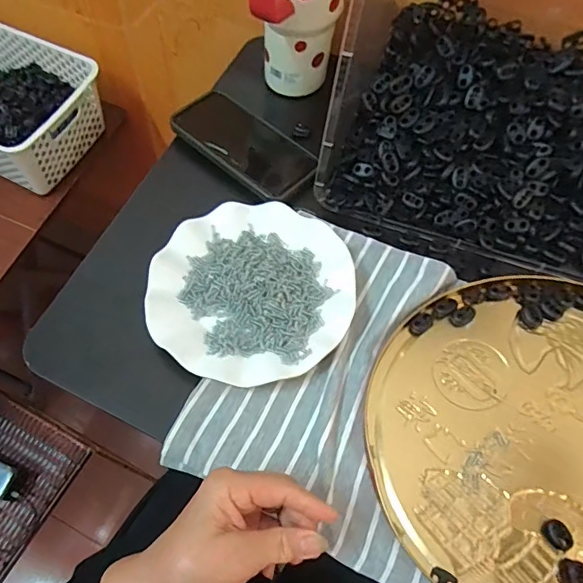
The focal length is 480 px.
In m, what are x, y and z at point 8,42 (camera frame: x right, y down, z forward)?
(-0.489, -0.424, 0.839)

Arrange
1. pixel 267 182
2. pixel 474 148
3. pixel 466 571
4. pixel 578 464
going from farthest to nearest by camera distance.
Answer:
pixel 267 182
pixel 474 148
pixel 578 464
pixel 466 571

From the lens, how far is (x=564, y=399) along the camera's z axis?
1.396 feet

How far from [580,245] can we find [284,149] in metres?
0.36

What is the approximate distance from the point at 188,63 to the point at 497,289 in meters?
0.55

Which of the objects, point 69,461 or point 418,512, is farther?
point 69,461

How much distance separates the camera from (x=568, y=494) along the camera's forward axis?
38.8 centimetres

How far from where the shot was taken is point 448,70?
1.625 ft

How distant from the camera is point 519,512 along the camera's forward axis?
1.242 ft

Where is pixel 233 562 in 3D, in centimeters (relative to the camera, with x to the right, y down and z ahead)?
(-3.4, 16.4, 27.2)

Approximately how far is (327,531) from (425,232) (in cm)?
29.7

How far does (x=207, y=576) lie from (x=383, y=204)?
14.63 inches

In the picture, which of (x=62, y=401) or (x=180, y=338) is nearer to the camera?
(x=180, y=338)

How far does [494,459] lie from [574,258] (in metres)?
0.21

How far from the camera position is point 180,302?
1.443ft

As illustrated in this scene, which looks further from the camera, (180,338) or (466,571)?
(180,338)

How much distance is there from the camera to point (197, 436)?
0.39 m

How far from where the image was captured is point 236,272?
0.45 metres

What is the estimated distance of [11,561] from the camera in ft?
2.25

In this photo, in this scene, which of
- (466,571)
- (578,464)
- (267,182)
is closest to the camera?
(466,571)

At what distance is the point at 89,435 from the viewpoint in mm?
1052

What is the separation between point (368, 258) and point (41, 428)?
655 mm

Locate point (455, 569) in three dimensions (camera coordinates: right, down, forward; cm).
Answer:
(12.0, 20.7, 35.2)
